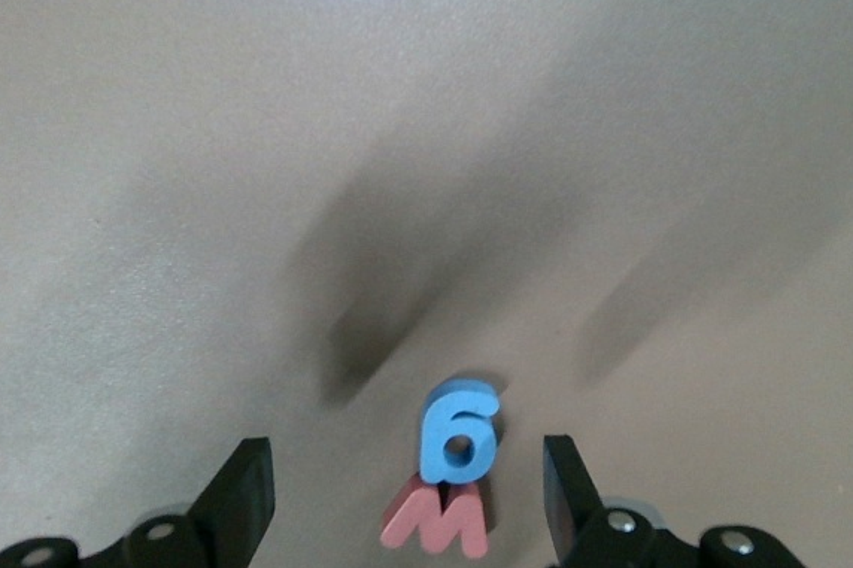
[request] How far back from the lens is the blue letter @ (460, 431)? Round it.
[reply] 18 cm
[request] Does the blue letter @ (460, 431) measure less than 5 cm from side to side? (Y/N)
[reply] Y
[request] From the image, estimate how long the blue letter @ (460, 431) really is. Round it.
[reply] 3 cm
